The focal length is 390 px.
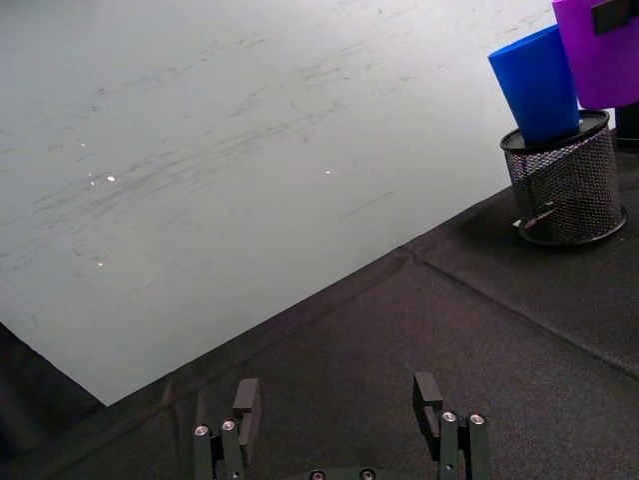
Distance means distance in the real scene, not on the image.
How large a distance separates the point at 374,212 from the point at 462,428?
627 mm

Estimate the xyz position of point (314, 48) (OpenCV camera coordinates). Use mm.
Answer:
(-12, -297, 629)

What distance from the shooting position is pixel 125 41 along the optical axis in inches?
21.69

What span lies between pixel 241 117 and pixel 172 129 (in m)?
0.107

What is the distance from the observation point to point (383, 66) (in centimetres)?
67.2

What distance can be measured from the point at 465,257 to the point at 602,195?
128mm

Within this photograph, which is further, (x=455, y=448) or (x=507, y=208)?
(x=507, y=208)

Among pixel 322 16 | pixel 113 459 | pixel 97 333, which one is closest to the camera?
pixel 113 459

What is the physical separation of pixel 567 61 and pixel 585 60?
1.8 cm

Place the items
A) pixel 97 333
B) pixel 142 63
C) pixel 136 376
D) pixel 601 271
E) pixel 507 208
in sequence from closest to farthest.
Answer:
1. pixel 601 271
2. pixel 507 208
3. pixel 142 63
4. pixel 97 333
5. pixel 136 376

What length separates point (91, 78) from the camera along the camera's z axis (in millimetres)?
552

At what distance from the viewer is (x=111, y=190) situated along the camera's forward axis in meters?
0.604

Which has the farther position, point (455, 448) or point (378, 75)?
point (378, 75)

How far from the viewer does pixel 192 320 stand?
2.324 ft

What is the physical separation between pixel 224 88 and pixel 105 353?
492mm

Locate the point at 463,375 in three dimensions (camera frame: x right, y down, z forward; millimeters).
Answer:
(102, 101, 279)

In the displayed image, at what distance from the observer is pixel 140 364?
0.703 meters

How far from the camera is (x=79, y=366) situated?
671 mm

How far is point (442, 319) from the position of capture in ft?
1.101

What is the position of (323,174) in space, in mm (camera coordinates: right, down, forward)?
(5, -105, 699)

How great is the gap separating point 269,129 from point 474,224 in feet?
1.197

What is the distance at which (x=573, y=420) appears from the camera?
0.224 meters

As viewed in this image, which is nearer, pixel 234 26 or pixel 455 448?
pixel 455 448
